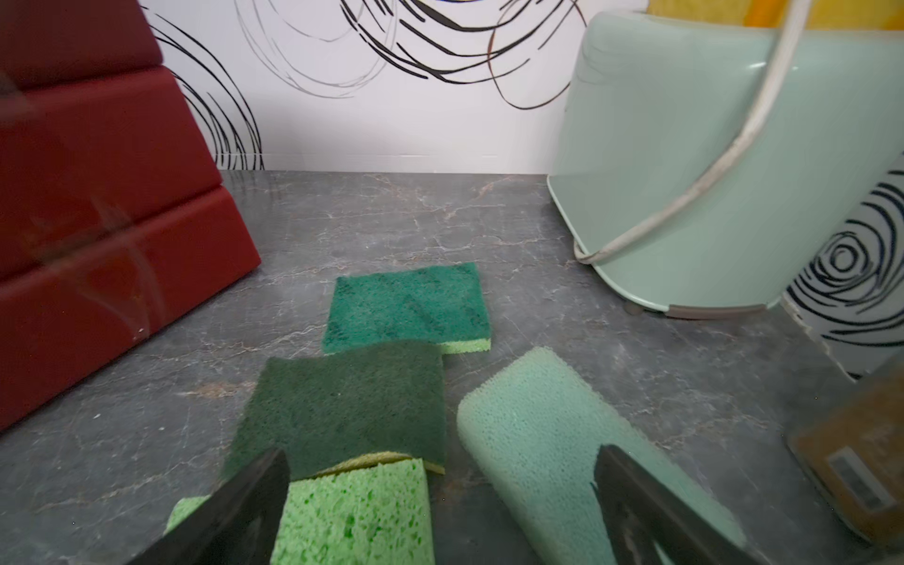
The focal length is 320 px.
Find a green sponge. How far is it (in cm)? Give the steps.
Location: (425, 304)
Opposite edges: (328, 321), (485, 305)
Span in the image = √((485 − 328)² + (321 − 305)²) = 158 px
Real span ≈ 11.5 cm
Distance from the camera = focal length × real span ÷ span in the image = 320 × 11.5 ÷ 158 = 23.3 cm
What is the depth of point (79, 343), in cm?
20.1
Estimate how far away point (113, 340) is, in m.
0.216
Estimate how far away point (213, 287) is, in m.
0.265
